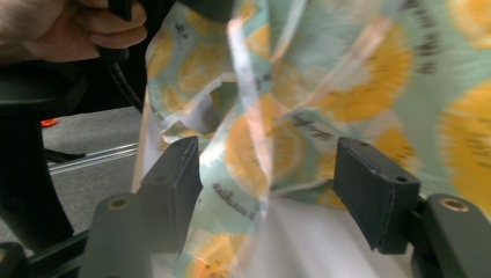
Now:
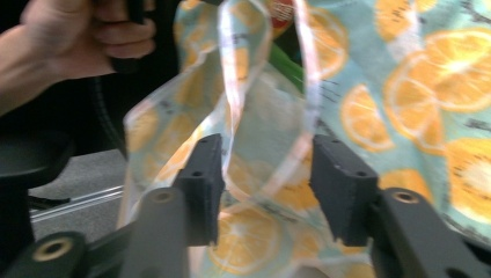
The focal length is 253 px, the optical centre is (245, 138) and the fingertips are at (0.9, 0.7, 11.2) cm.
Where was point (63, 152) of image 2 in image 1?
[71, 89]
